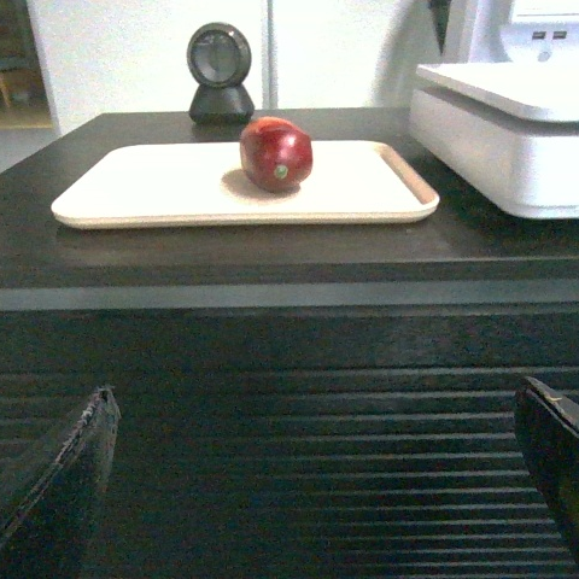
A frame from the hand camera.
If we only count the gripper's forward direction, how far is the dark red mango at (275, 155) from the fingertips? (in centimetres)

Close to 33 cm.

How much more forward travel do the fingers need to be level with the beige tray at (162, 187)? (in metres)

The beige tray at (162, 187) is 0.37 m ahead.

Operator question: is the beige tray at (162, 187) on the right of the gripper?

No

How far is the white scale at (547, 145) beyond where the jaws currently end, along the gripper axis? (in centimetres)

Still 24 cm.

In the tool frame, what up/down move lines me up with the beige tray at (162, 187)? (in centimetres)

Go 7 cm down.

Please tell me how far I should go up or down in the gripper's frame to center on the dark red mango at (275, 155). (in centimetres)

Move 3 cm down.

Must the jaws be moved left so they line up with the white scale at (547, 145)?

No

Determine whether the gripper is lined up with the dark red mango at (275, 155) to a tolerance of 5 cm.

Yes

